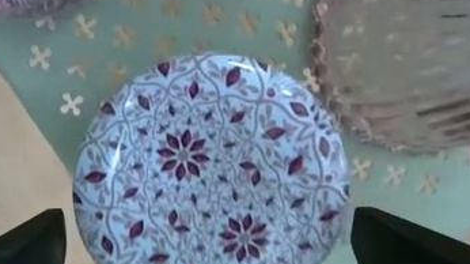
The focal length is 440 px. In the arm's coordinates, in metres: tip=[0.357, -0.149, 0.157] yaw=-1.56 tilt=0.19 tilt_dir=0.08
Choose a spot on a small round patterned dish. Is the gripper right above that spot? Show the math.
Small round patterned dish: pixel (212, 178)
Going straight down, the gripper lands at: (220, 232)
Gap right in the picture ≈ -0.004 m
Gap up in the picture ≈ 0.016 m
Picture right, in the arm's axes = (cos(yaw), sin(yaw)) = (cos(-1.56), sin(-1.56)) = (0.011, -1.000)
Picture up, in the arm's axes = (-sin(yaw), cos(yaw)) = (1.000, 0.011)
Move = gap right × picture right + gap up × picture up = -0.004 × (0.011, -1.000) + 0.016 × (1.000, 0.011) = (0.016, 0.004) m
Target = tip + move = (0.357, -0.149) + (0.016, 0.004) = (0.373, -0.145) m
Distance to move = √(0.016² + 0.004²) = 0.016 m
Lined up (within 0.02 m)? 0.016 < 0.02, so yes
